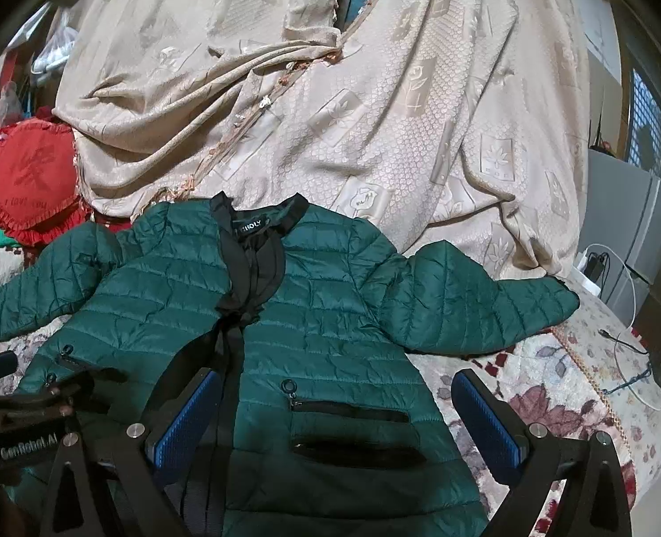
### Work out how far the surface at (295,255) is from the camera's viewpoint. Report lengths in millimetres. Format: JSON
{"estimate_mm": 429}

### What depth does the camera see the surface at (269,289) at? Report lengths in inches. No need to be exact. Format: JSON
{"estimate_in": 15}

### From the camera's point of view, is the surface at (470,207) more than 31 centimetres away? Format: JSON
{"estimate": true}

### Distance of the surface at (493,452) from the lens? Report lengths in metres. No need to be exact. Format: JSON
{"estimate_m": 0.06}

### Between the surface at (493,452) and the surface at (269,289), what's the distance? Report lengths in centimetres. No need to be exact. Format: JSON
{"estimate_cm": 35}

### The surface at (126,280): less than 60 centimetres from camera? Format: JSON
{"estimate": true}

